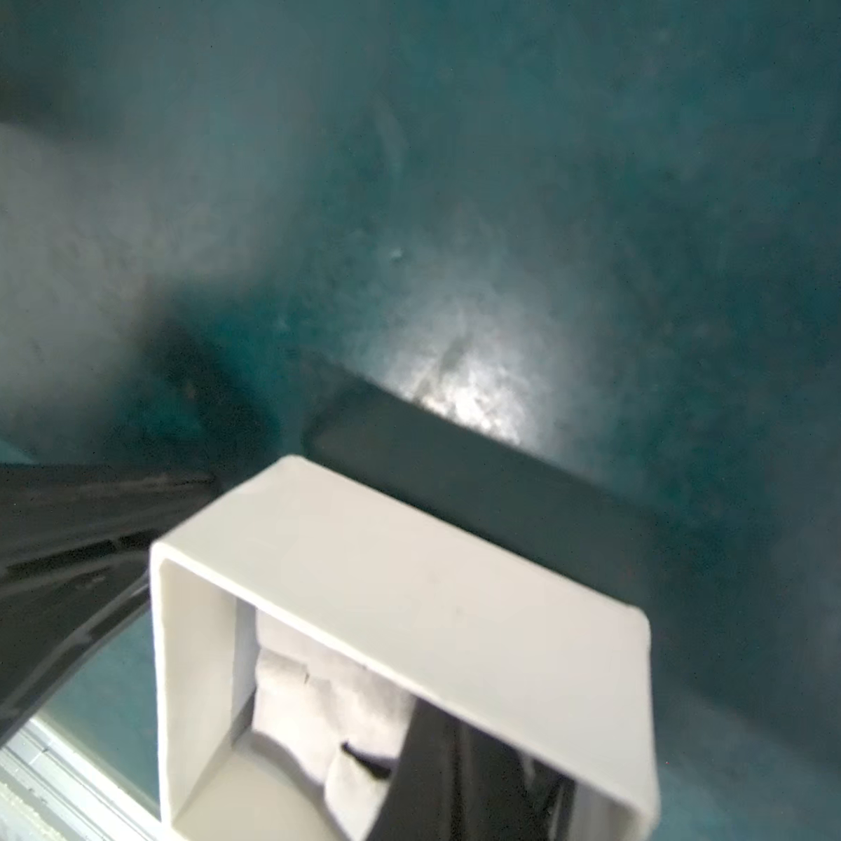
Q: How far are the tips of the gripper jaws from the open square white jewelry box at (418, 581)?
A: 0.032 metres in a straight line.
